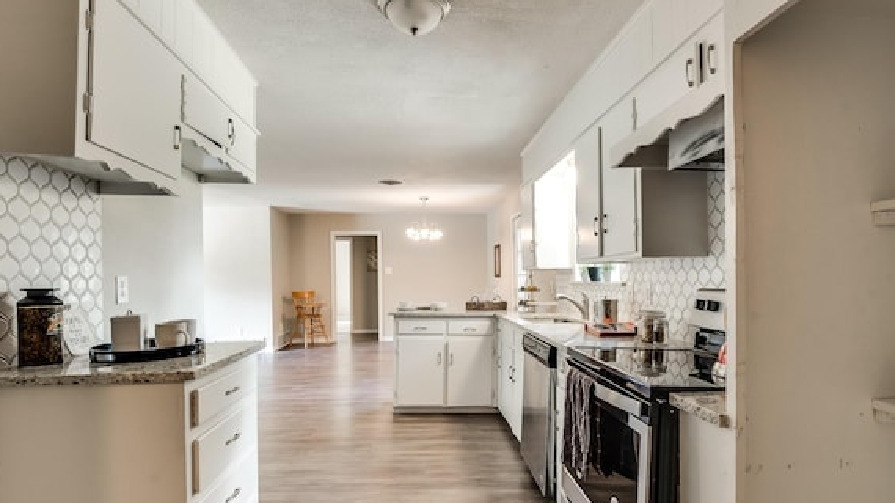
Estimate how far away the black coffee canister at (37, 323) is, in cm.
146.4
